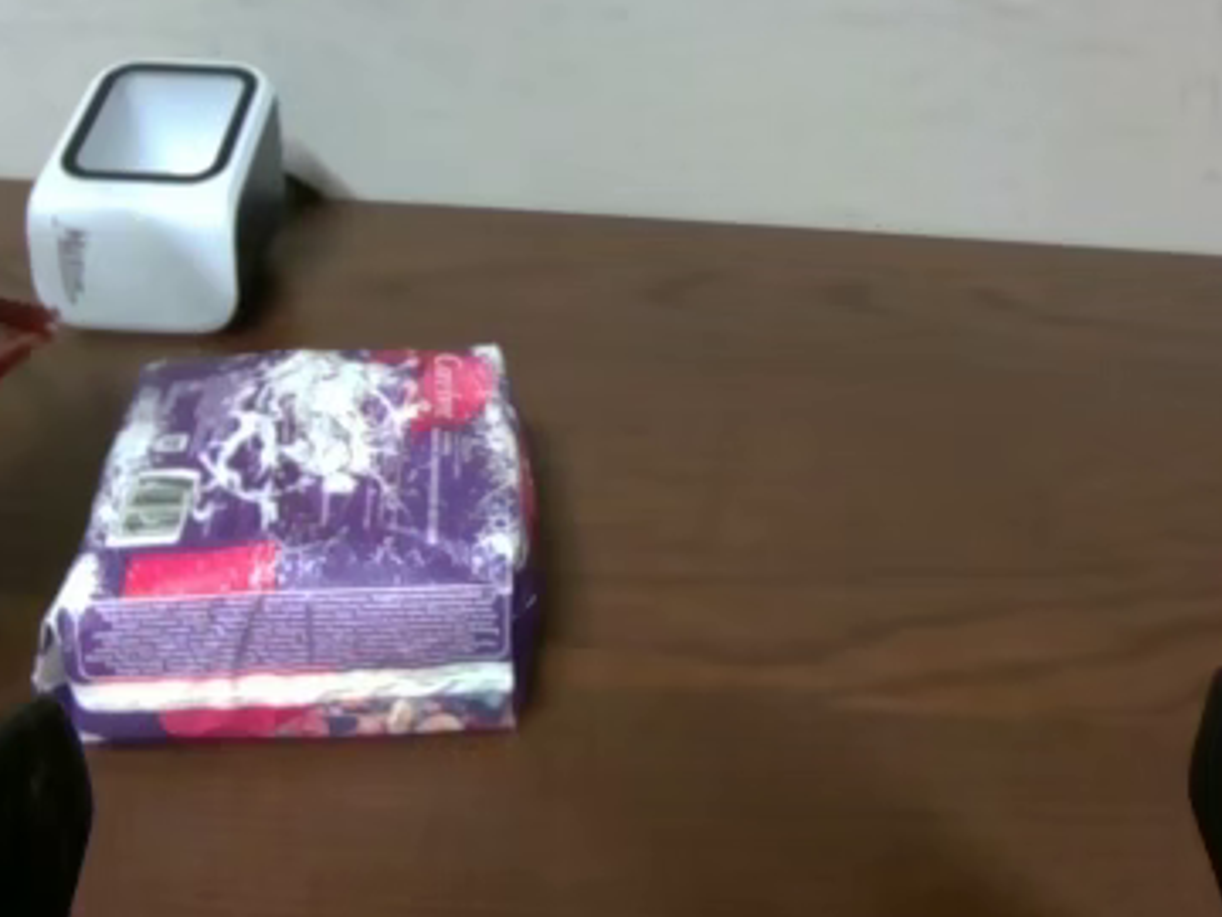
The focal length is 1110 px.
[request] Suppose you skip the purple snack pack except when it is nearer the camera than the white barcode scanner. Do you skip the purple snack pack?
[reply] No
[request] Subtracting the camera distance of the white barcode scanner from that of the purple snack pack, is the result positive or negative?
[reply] Negative
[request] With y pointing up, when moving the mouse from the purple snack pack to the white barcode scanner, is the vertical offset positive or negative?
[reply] Positive
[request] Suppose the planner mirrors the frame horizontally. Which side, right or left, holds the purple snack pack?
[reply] Right
